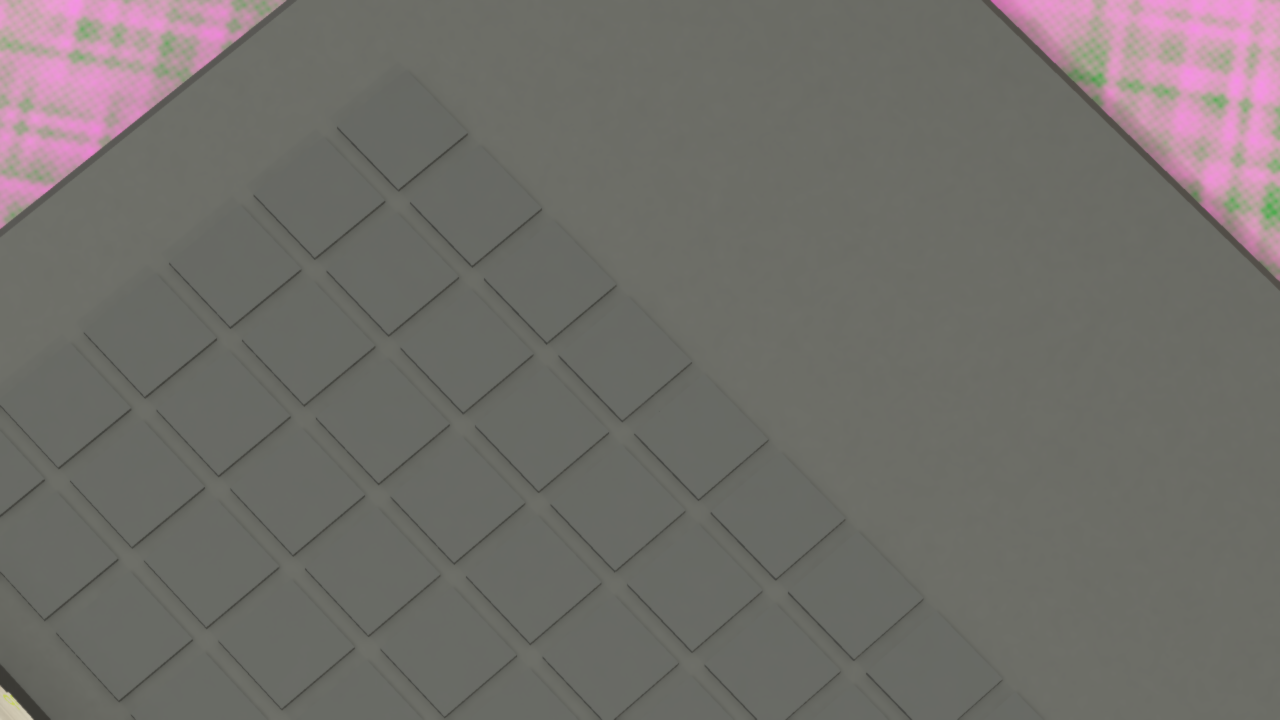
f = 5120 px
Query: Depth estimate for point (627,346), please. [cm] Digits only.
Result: 86.9
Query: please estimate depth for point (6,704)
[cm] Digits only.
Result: 82.9
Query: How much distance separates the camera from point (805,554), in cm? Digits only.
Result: 85.7
